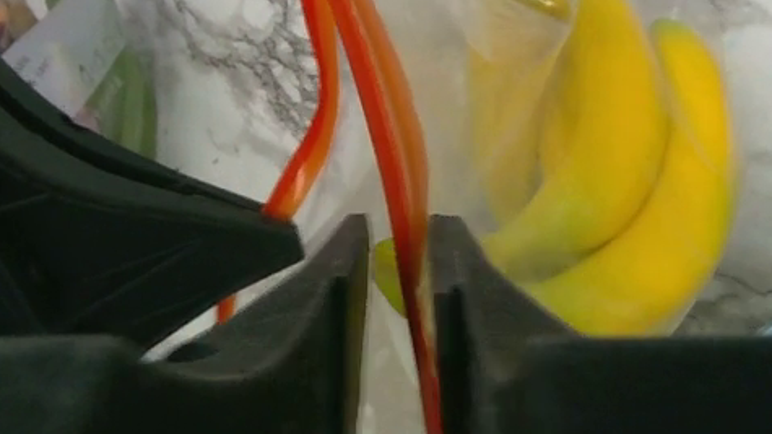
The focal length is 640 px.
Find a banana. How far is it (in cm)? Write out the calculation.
Position in the image: (607, 119)
Opposite edges: (546, 272), (638, 22)
Size in pixels = sqrt((638 - 546)**2 + (272 - 22)**2) = 266 px
Real size ~ 10.5 cm
Depth = focal length * real size / size in pixels = 640 * 10.5 / 266 = 25.3 cm
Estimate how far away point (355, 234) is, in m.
0.126
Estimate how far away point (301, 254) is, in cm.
22.2
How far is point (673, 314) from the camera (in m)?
0.233
